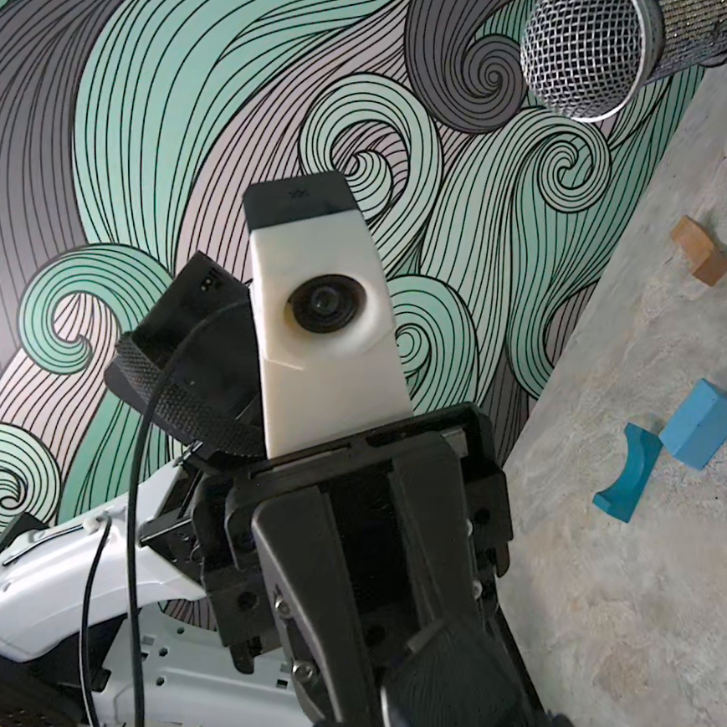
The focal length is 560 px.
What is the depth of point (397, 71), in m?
0.639
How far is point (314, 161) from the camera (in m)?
0.639
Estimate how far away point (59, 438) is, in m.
0.633
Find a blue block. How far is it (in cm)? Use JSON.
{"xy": [710, 416], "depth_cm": 39.8}
